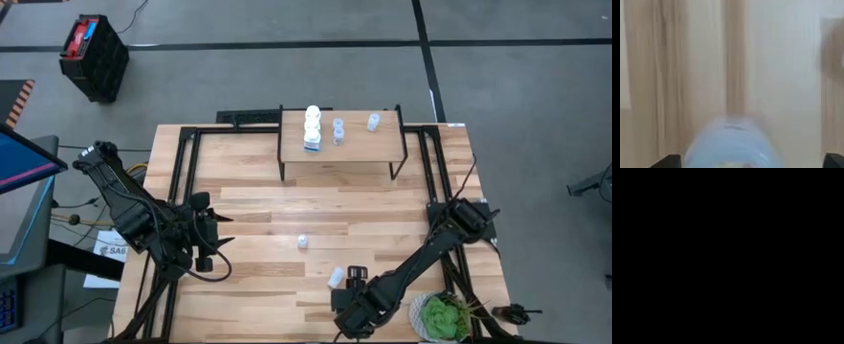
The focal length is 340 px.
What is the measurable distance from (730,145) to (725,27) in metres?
0.07

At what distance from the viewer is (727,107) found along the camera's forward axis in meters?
0.16

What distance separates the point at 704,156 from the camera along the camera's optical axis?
97 mm

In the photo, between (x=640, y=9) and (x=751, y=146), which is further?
(x=640, y=9)

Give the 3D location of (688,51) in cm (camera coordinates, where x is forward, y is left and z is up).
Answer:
(15.5, 2.0, 1.4)

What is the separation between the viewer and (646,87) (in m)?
0.16

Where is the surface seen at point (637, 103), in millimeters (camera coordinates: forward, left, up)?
(156, 44, -9)

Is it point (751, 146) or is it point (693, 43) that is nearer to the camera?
point (751, 146)

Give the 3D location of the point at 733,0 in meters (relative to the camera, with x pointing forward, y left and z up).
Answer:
(0.153, 0.000, 0.037)

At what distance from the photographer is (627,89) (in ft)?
0.51

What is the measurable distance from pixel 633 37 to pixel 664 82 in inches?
0.98

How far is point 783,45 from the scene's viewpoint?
0.507ft

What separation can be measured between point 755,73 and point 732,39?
0.73 inches

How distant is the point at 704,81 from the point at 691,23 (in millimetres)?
27

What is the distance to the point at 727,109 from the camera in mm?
156

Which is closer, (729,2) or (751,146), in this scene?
(751,146)

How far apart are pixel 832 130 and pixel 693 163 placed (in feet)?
0.28

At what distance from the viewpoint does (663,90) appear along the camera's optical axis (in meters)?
0.16

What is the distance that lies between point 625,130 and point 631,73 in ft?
0.09

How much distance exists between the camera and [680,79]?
0.510 feet

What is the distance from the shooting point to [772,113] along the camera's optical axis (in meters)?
0.16
